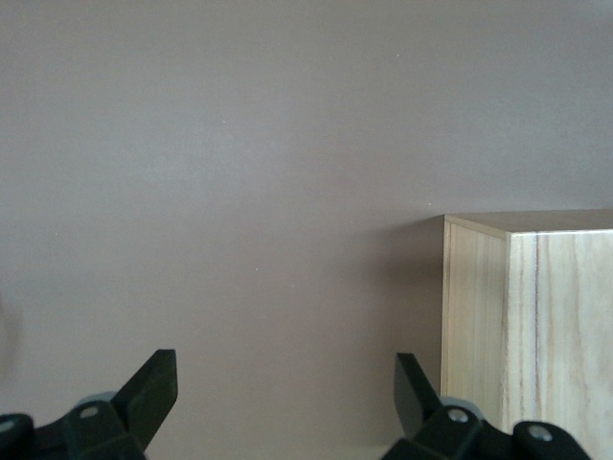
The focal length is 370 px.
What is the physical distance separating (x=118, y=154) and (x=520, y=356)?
640mm

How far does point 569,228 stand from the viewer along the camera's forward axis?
0.410 meters

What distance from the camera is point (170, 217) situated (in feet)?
2.023

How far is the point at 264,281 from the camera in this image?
2.056ft

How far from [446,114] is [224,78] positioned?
35.5 cm

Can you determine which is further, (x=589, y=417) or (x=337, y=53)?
(x=337, y=53)

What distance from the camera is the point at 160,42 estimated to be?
58.0 centimetres

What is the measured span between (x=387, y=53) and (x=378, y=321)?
43.2 cm

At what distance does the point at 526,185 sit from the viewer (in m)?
0.592

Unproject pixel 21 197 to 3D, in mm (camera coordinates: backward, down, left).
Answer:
(-620, -61, 485)

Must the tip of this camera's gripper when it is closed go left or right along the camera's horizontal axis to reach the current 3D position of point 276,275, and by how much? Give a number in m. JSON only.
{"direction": "left", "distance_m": 0.045}

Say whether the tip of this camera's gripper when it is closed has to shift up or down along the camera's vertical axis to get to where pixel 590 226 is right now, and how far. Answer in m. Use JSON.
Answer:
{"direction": "up", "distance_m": 0.071}

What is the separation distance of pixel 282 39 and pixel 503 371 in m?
0.550

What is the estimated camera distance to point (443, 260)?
0.612 metres

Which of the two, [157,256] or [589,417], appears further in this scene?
[157,256]

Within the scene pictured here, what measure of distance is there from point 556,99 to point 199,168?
1.882 feet

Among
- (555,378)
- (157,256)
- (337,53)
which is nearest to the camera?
(555,378)

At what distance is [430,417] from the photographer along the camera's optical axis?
0.365 feet

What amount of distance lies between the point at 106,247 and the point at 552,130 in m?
0.752

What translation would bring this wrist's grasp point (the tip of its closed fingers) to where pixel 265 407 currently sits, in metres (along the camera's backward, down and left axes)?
(-0.492, 0.246, 0.067)

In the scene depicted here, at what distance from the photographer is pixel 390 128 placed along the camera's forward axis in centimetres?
58.7

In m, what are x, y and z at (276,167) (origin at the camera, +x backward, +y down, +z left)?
(-0.600, -0.108, 0.054)

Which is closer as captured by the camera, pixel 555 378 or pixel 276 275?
pixel 555 378

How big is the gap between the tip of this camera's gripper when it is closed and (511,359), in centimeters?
35.0

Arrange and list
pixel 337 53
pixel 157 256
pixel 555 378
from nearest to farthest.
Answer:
pixel 555 378 → pixel 337 53 → pixel 157 256

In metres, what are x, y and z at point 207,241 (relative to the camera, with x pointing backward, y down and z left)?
(-0.621, 0.013, 0.171)

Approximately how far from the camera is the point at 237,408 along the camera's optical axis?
0.659m
